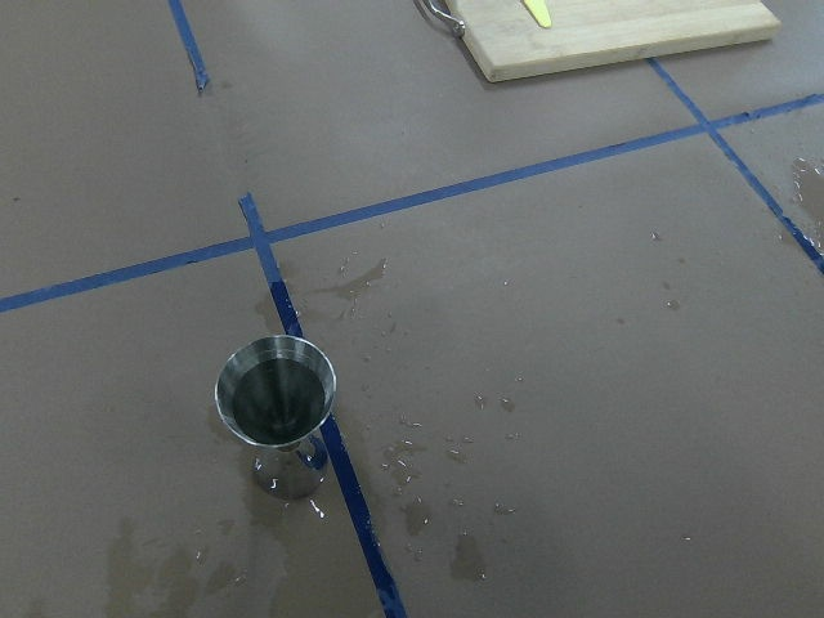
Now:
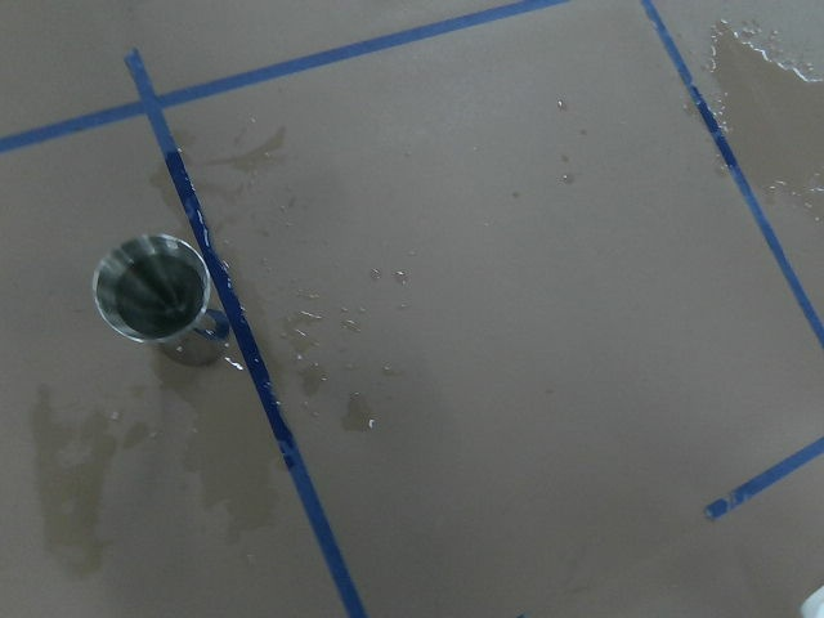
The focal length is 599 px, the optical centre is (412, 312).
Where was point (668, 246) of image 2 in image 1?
[793, 374]
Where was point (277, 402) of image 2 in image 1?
[377, 542]
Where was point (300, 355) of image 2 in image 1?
[402, 489]
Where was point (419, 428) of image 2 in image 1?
[539, 578]
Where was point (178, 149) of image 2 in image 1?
[283, 280]
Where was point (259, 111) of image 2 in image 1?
[360, 244]
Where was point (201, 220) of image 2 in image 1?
hidden
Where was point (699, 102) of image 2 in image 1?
[794, 232]
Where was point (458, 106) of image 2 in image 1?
[553, 238]
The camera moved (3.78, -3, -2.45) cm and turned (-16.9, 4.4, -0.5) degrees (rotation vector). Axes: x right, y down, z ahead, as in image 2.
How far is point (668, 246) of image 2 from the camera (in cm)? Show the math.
Same point in image 1: (793, 374)
Lens distortion: small
Corrected for the turn = (793, 374) rotated by (16.9, -4.4, 0.5) degrees = (735, 200)
Parallax in x = 735 - 668 = 67 px
Pixels from centre = 735 - 412 = 323 px
Depth = (focal length * move right - pixels from centre * move ahead) / parallax = (599 * 3.78 - 323 * (-2.45)) / 67 = (2264.22 - (-791.35)) / 67 = 3055.57 / 67 = 45.6 cm
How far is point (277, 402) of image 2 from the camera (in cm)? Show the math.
Same point in image 1: (377, 542)
Lens distortion: small
Corrected for the turn = (377, 542) rotated by (16.9, -4.4, 0.5) degrees = (333, 355)
Parallax in x = 333 - 277 = 56 px
Pixels from centre = 333 - 412 = -79 px
Depth = (focal length * move right - pixels from centre * move ahead) / parallax = (599 * 3.78 - (-79) * (-2.45)) / 56 = (2264.22 - 193.55) / 56 = 2070.67 / 56 = 37.0 cm
